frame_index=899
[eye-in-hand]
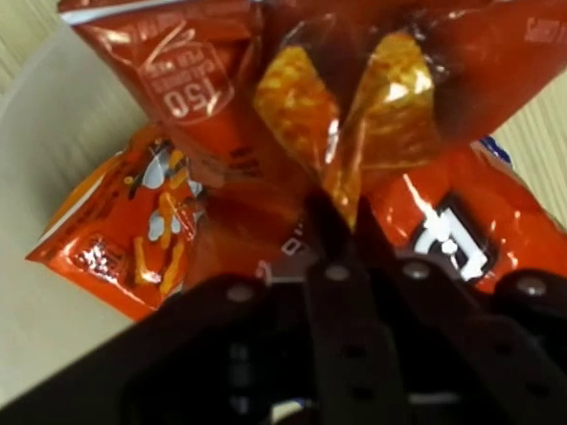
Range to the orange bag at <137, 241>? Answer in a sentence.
The distance between the camera and the orange bag at <137, 241> comes out to 27.6 cm.
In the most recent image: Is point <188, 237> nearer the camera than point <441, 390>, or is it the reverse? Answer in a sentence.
Looking at point <188, 237> and point <441, 390>, what sits nearer the lens is point <441, 390>.
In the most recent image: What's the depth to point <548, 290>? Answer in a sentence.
The estimated depth of point <548, 290> from the camera is 12.5 cm.
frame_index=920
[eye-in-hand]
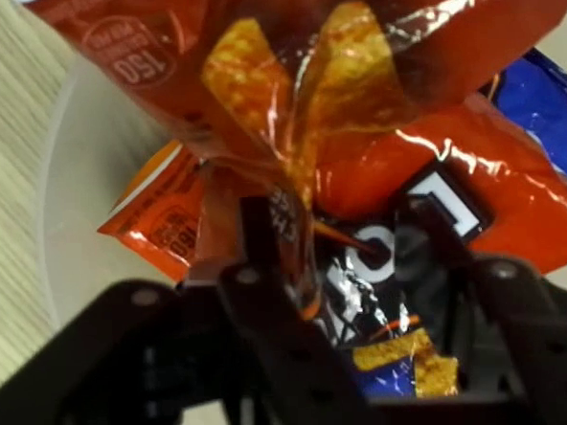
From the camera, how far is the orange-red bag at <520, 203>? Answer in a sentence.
The distance between the lens and the orange-red bag at <520, 203> is 18.9 cm.
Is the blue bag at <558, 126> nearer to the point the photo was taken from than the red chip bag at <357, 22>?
No.
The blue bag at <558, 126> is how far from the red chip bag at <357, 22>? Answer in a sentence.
The red chip bag at <357, 22> and the blue bag at <558, 126> are 13.1 cm apart.
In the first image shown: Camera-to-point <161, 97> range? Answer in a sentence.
Point <161, 97> sits 14.5 cm from the camera.
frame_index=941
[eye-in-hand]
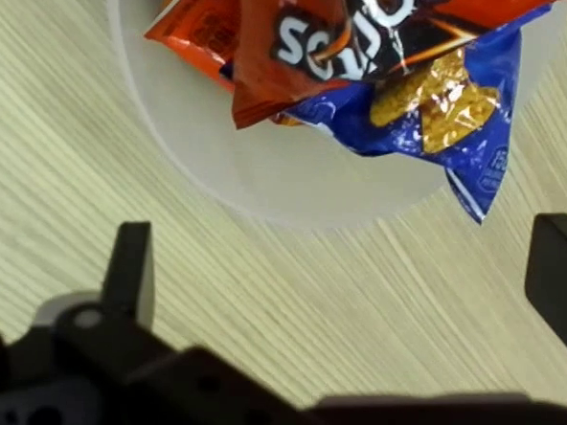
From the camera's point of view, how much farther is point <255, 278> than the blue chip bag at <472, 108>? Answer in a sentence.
The difference in camera distance, point <255, 278> minus the blue chip bag at <472, 108>, is 12.9 cm.
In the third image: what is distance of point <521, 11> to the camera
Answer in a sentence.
Looking through the camera, point <521, 11> is about 23.3 cm away.
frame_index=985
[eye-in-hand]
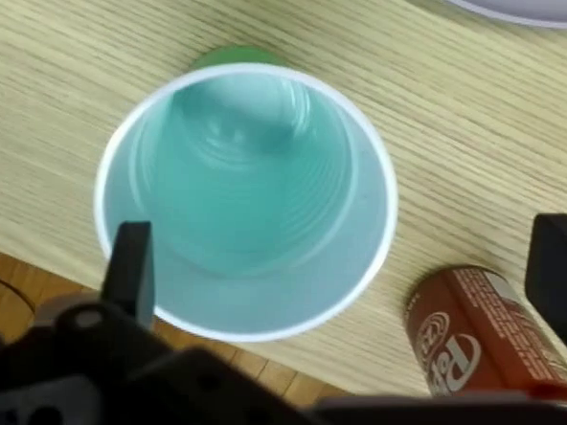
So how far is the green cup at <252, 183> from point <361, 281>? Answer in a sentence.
The real-world distance between the green cup at <252, 183> and point <361, 281> is approximately 9.9 cm.
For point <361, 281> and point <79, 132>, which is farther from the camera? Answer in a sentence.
Of point <361, 281> and point <79, 132>, the more distant from the viewpoint is point <79, 132>.
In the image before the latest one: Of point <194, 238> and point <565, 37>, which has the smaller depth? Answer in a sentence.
The nearer to the camera, of point <194, 238> and point <565, 37>, is point <194, 238>.
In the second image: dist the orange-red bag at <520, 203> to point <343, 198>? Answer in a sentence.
The distance separating the orange-red bag at <520, 203> and point <343, 198> is roughly 4.6 cm.
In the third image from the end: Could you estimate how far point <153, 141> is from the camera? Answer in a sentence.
In camera coordinates, point <153, 141> has a depth of 28.1 cm.
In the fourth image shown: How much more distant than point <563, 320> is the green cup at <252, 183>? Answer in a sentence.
How much farther the green cup at <252, 183> is than point <563, 320> from the camera: 15.6 cm.
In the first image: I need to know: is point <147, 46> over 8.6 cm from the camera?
Yes.
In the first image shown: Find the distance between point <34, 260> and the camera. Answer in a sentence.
Point <34, 260> lies at roughly 26.5 cm from the camera.
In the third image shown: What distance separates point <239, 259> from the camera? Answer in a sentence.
Point <239, 259> appears at a camera distance of 40.1 cm.
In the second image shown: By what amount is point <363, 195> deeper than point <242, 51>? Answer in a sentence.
The depth of point <363, 195> exceeds that of point <242, 51> by 4.4 cm.
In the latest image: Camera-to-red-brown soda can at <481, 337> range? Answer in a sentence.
In camera coordinates, the red-brown soda can at <481, 337> has a depth of 30.7 cm.
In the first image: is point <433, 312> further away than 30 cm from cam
No.
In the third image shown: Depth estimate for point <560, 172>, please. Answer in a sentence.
The picture puts point <560, 172> at a depth of 48.8 cm.
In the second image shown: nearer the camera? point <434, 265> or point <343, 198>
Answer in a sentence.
Of the two, point <434, 265> and point <343, 198>, the one nearest the camera is point <434, 265>.
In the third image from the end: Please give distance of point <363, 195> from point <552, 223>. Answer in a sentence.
Point <363, 195> and point <552, 223> sit about 5.0 cm from each other.
